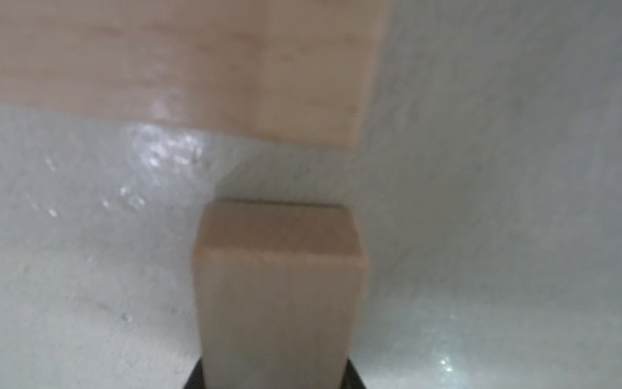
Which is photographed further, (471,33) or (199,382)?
(199,382)

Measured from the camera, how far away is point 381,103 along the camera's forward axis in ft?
0.193

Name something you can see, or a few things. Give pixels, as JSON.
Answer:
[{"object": "pale wood block", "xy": [279, 304]}]

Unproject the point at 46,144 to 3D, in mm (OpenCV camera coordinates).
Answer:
(-51, -9, 62)

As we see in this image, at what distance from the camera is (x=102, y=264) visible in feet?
0.257

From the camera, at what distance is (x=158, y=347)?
9.5 cm

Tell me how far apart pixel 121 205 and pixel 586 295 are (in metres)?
0.101

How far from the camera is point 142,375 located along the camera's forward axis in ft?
0.338

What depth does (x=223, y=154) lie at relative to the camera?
0.063 m

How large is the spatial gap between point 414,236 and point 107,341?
0.087m

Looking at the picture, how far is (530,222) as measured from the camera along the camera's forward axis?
7.2 cm

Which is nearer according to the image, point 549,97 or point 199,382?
point 549,97

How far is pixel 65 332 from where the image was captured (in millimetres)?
93

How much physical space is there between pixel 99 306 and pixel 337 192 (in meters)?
0.069

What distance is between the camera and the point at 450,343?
0.092 metres

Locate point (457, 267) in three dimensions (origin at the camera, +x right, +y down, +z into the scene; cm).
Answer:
(3.0, 1.4, 7.8)
